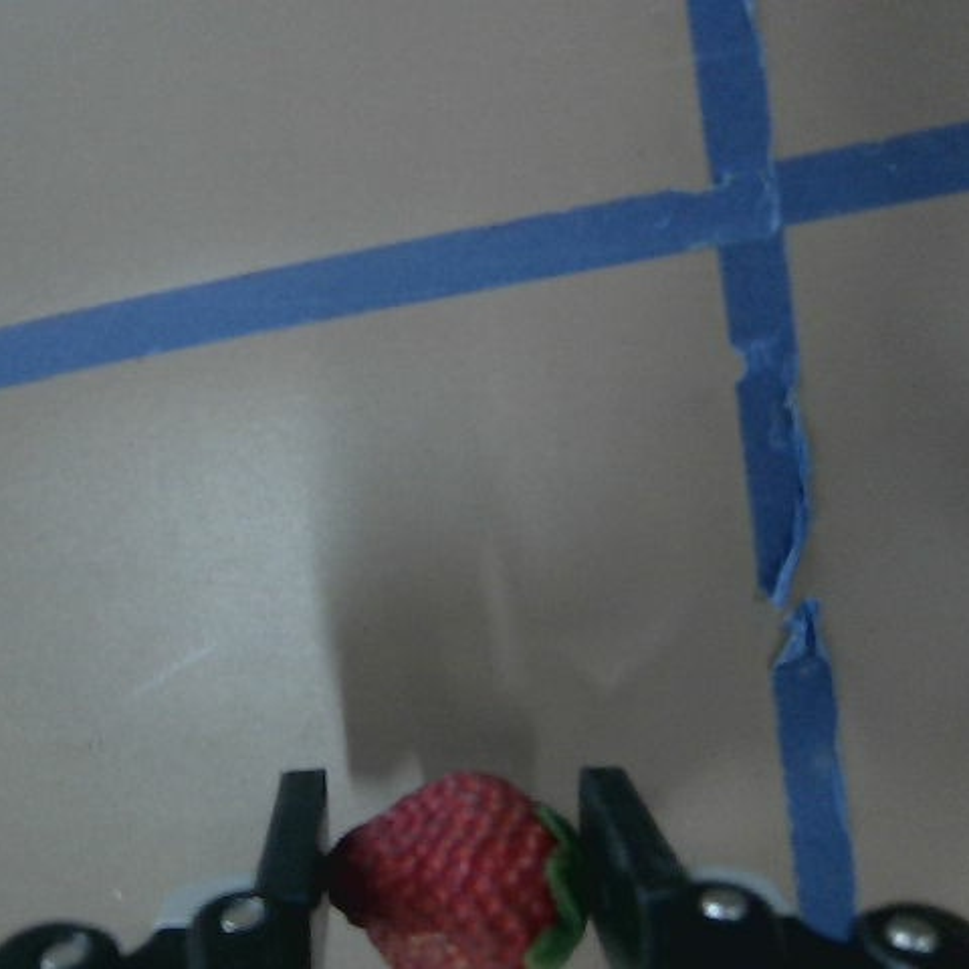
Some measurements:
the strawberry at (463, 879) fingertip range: 0.033 metres.
